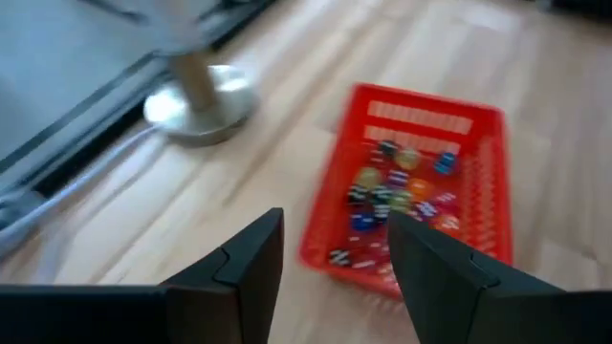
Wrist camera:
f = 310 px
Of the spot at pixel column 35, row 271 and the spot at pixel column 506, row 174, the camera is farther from the spot at pixel column 35, row 271.
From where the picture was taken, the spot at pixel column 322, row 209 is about 0.201 m away.
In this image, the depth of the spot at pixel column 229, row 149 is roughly 0.287 m.
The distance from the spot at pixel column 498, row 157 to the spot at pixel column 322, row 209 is 0.122 m.
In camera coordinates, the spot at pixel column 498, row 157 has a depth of 0.204 m.
